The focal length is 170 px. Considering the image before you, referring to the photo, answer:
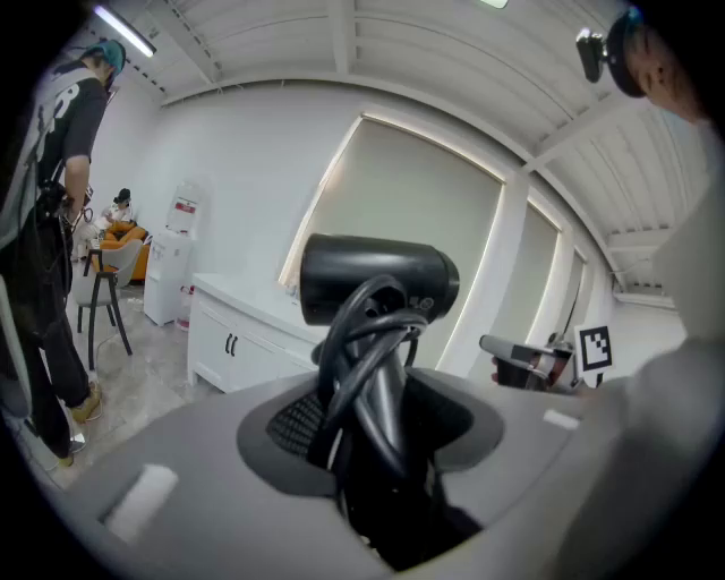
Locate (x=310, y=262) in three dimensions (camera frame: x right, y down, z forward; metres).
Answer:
(-0.035, -0.017, 0.108)

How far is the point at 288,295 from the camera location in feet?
3.53

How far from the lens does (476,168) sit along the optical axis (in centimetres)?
122.5

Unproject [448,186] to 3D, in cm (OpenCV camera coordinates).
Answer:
(71.0, -87.4, 124.8)

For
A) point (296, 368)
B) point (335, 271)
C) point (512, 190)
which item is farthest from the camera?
point (512, 190)

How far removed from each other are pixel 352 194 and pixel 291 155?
588 millimetres

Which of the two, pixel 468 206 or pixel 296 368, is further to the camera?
pixel 468 206

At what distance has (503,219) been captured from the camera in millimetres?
1178

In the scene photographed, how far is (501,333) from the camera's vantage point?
1.19 meters

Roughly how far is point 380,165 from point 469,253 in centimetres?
104.5

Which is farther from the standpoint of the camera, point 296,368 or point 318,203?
point 318,203

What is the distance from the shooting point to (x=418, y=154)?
1.22 meters

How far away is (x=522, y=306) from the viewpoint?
46.87 inches

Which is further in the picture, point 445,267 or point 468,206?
point 468,206

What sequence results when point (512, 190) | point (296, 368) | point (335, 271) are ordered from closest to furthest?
point (335, 271) → point (296, 368) → point (512, 190)

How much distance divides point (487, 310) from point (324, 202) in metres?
1.55

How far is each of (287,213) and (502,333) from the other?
6.415ft

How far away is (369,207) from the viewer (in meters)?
1.26

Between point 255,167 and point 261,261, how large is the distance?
2.638ft

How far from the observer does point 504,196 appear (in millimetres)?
1164

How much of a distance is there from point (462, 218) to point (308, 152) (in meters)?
1.36

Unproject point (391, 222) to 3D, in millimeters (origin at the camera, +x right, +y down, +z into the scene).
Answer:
(207, -516, 1275)

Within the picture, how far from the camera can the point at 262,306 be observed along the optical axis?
29.92 inches
